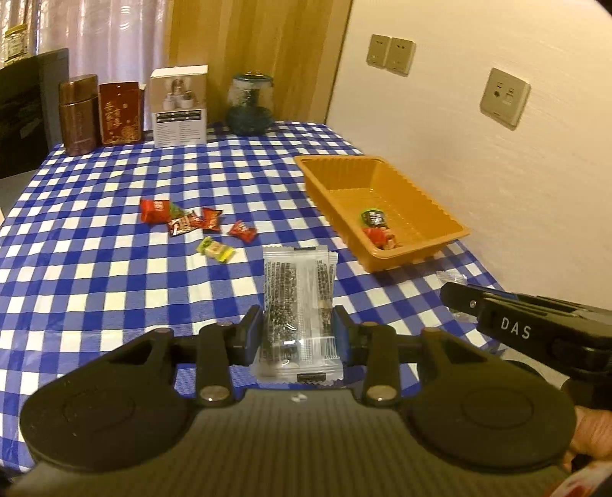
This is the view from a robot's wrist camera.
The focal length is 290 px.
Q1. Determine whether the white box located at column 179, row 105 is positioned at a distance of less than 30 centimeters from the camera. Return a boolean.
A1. False

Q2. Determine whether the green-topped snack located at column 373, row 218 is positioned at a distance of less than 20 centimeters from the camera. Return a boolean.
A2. False

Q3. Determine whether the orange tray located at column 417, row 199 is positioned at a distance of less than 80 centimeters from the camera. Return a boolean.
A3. True

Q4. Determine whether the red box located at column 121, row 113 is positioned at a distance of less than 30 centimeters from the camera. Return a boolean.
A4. False

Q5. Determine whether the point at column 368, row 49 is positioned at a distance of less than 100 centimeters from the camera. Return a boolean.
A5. True

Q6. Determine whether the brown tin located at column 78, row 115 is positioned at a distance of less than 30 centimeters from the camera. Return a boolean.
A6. False

